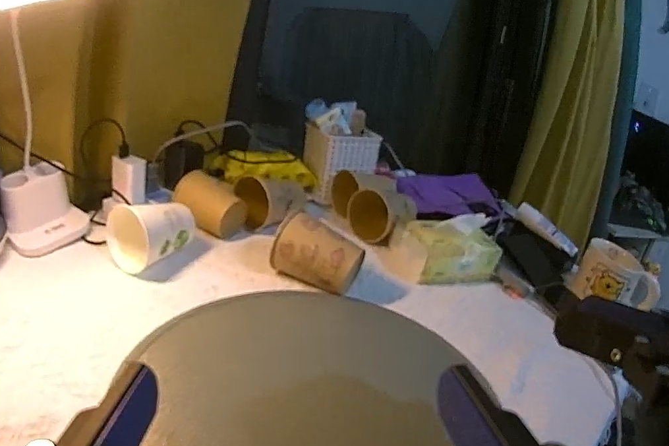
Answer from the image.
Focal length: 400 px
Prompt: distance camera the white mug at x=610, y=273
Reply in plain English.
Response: The white mug at x=610, y=273 lies at roughly 16.7 inches from the camera.

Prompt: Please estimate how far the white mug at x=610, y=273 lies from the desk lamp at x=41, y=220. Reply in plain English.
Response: The direct distance between the white mug at x=610, y=273 and the desk lamp at x=41, y=220 works out to 29.4 inches.

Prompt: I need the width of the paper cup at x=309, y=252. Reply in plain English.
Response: In reality, the paper cup at x=309, y=252 is 2.5 inches wide.

